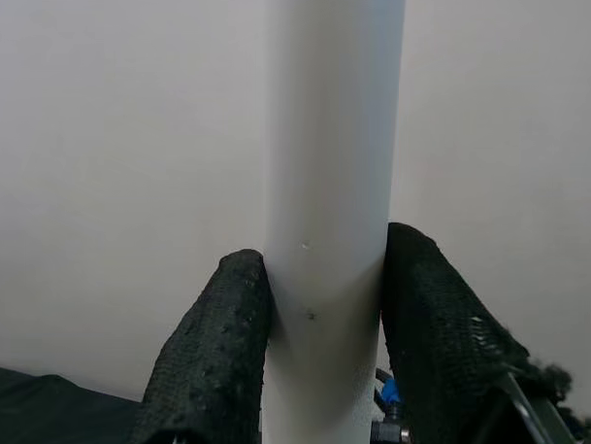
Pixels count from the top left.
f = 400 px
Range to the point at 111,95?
Approximately 0.419 metres.

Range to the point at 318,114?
Approximately 0.069 metres.

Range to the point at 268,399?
Approximately 0.097 metres.

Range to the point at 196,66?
Approximately 0.394 metres.

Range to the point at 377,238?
Approximately 0.080 metres.

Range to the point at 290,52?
Approximately 0.069 metres.

